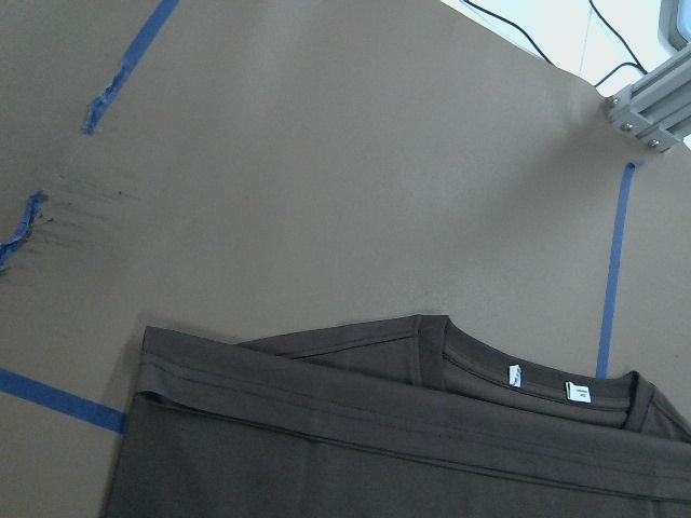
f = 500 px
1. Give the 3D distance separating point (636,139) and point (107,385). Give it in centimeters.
48.1 cm
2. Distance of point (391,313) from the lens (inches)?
13.3 in
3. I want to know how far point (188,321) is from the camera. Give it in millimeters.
293 mm
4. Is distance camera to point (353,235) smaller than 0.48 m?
Yes
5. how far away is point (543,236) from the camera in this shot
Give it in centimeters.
40.0 cm
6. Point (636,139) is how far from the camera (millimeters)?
468 mm
